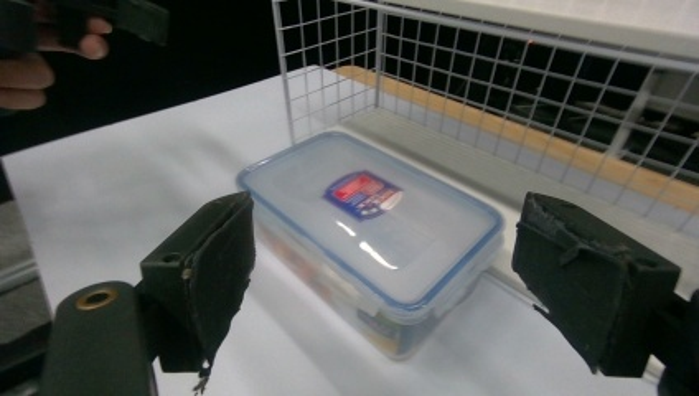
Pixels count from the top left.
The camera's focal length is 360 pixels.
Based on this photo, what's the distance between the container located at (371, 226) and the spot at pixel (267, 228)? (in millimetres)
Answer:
Approx. 94 millimetres
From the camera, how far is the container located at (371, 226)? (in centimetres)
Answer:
Approx. 24.9 centimetres
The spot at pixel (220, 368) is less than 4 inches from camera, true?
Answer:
No
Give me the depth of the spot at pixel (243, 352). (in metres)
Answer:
Approx. 0.250 metres
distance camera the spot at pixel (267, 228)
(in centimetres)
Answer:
Approx. 29.5 centimetres
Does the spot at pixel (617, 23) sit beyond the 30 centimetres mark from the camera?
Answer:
No
